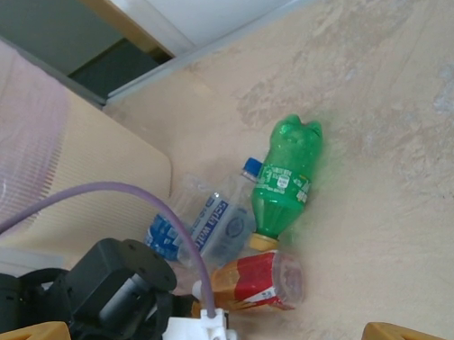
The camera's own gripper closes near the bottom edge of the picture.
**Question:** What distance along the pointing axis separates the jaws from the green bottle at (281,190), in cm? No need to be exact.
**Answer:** 29 centimeters

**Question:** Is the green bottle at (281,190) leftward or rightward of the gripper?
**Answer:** right

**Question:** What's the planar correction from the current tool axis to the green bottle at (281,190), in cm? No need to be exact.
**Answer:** right: 7 centimeters, then down: 8 centimeters

